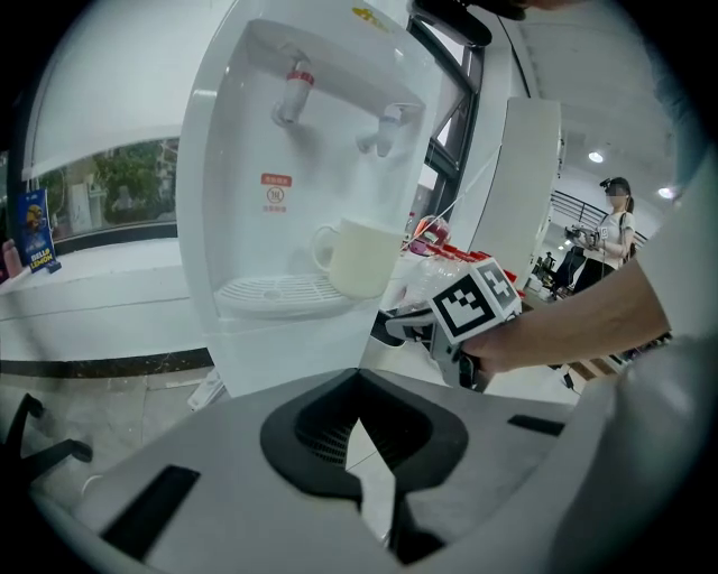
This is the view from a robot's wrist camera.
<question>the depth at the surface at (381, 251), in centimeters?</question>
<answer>18.7 cm</answer>
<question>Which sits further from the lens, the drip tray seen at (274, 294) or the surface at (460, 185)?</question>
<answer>The surface at (460, 185)</answer>
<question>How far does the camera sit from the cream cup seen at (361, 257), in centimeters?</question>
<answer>18.8 cm</answer>
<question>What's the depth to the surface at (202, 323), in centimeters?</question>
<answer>15.8 cm</answer>
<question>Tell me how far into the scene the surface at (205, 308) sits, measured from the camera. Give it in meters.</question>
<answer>0.155 m</answer>
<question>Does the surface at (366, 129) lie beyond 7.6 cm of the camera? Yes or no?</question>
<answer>Yes</answer>
